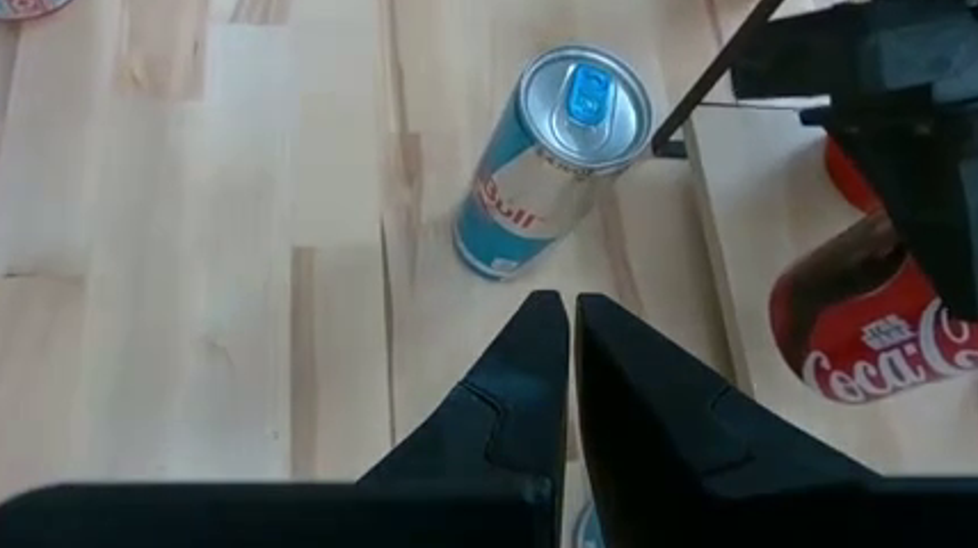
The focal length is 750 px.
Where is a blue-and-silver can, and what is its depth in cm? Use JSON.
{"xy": [572, 133], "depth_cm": 26.6}
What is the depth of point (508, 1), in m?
0.454
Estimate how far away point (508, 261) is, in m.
0.351
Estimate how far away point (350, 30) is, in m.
0.417
